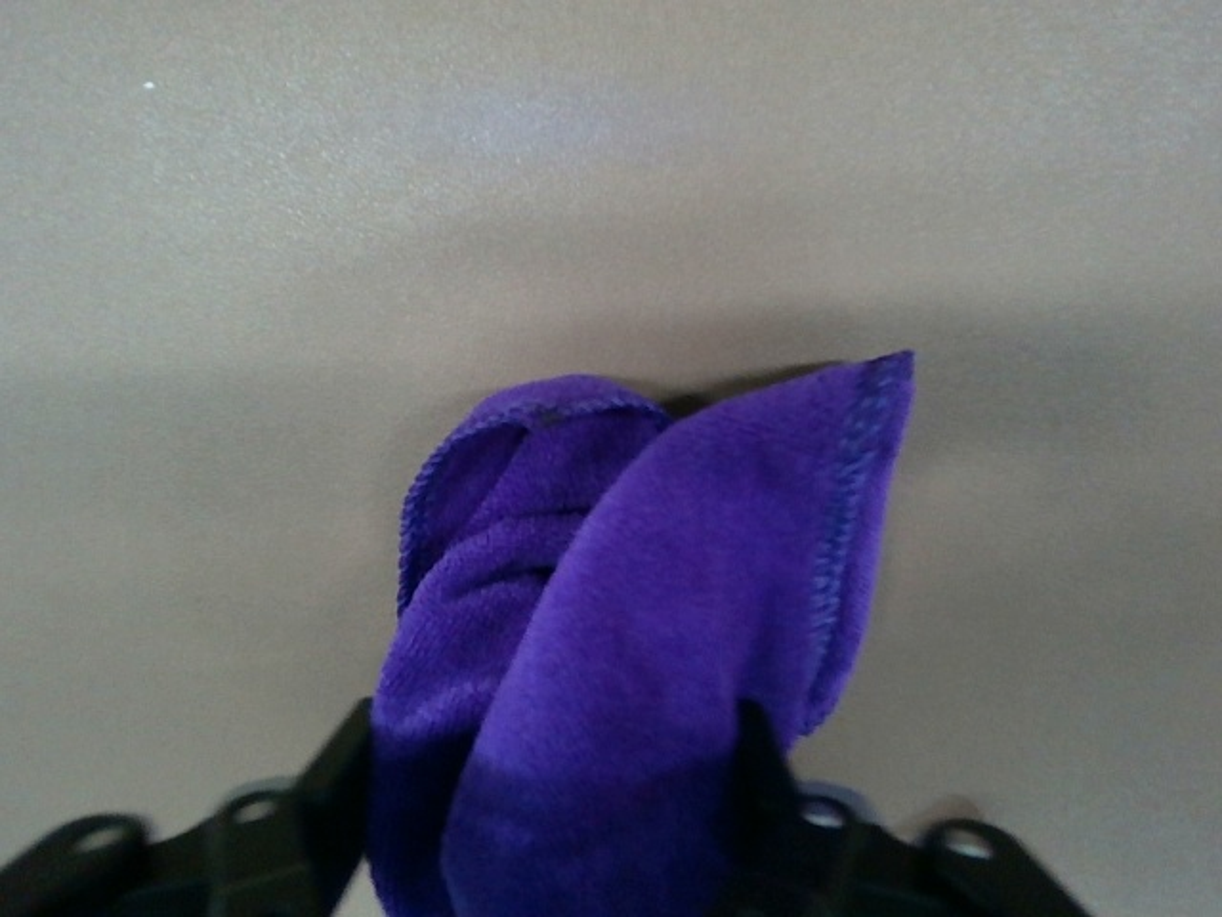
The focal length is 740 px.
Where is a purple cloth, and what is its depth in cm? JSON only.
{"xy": [554, 707], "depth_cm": 11.2}
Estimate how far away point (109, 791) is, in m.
0.191
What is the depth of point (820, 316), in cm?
15.2
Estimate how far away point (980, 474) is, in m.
0.158
